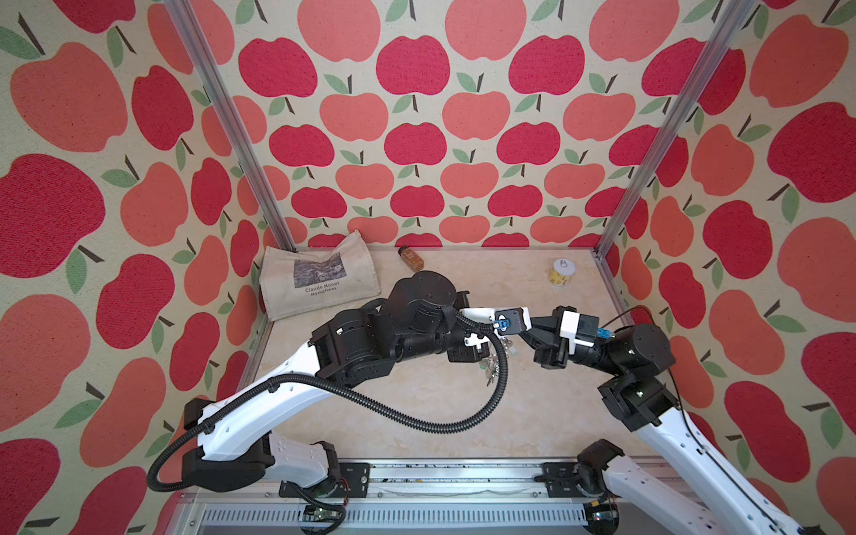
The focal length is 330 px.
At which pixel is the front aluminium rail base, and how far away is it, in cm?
(510, 495), 73.4 cm
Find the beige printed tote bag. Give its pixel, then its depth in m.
(292, 284), 1.036 m
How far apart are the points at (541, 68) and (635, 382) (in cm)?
77.8
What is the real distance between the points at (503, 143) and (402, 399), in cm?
79.9
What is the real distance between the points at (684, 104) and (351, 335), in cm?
102.6
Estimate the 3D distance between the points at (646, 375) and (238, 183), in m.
1.09
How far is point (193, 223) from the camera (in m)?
0.77
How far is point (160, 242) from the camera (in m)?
0.67
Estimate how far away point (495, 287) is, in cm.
113.1
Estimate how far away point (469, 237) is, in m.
1.25
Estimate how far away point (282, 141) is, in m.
0.97
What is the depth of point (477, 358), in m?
0.45
